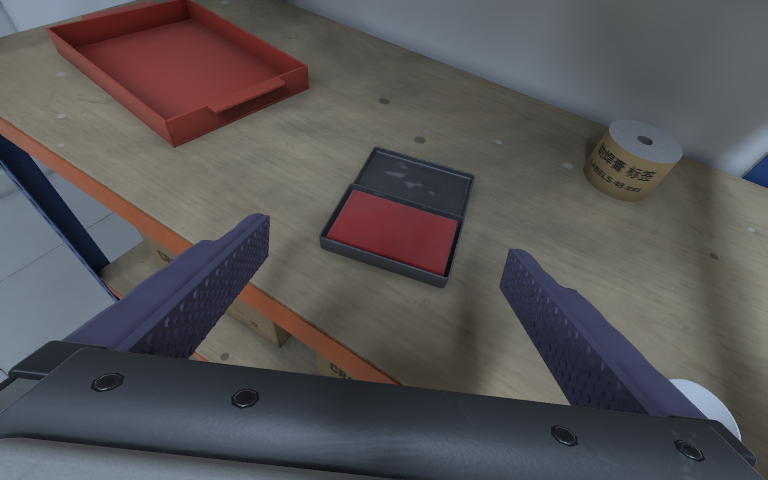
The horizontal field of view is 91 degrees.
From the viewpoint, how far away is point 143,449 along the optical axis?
0.06 metres

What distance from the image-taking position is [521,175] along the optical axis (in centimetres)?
41.2

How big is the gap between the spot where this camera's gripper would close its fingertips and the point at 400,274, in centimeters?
10.3

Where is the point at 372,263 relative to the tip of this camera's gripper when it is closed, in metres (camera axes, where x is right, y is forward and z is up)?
(-0.012, 0.102, -0.012)

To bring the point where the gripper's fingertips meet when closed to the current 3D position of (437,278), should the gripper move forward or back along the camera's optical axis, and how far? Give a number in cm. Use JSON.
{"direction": "forward", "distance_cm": 8.9}

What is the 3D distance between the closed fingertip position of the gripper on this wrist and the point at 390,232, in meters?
0.11

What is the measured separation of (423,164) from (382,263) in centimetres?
14.2

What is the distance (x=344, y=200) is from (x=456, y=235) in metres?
0.11

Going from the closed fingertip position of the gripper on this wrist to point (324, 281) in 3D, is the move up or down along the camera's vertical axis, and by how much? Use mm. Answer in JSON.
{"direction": "down", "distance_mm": 26}

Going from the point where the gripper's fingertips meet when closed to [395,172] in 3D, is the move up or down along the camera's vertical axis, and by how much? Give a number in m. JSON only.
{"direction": "up", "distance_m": 0.076}

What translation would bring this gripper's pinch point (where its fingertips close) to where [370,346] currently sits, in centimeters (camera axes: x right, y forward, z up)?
(-1.2, 6.1, -6.9)

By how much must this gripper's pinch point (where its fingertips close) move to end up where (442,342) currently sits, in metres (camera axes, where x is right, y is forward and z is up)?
(0.040, 0.069, -0.068)

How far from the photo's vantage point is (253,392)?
69mm

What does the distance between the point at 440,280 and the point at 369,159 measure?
0.522 feet

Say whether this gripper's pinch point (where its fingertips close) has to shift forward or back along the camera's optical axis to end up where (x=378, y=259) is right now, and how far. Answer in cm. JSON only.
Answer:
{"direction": "forward", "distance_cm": 9.5}

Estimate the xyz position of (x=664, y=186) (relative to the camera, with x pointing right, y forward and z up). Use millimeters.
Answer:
(315, 428, 60)

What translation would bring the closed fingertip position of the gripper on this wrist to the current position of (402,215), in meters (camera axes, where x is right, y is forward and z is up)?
(0.014, 0.127, 0.028)

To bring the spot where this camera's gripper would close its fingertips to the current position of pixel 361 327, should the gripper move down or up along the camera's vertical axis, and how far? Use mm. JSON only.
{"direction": "down", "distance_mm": 57}

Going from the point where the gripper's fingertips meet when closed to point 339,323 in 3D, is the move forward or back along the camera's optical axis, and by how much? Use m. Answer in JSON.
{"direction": "forward", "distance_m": 0.070}

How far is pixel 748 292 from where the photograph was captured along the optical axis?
1.117ft
